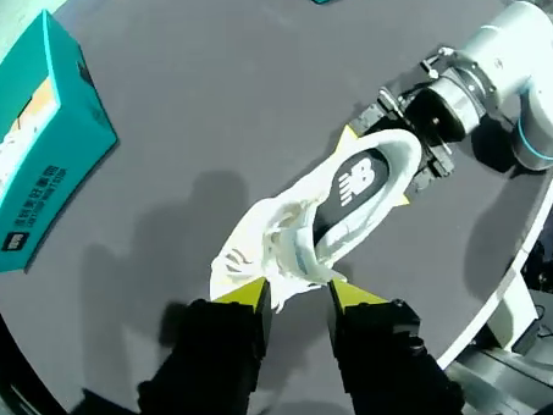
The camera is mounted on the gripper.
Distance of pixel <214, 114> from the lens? 33.8 centimetres or so.
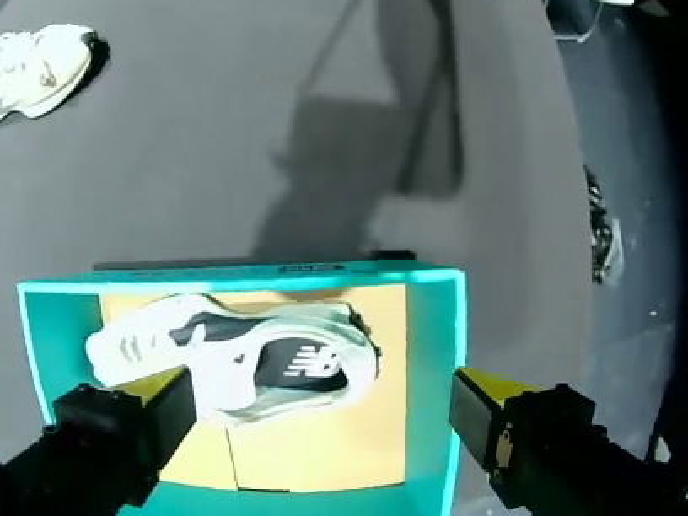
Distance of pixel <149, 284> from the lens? 22.5 centimetres or so.
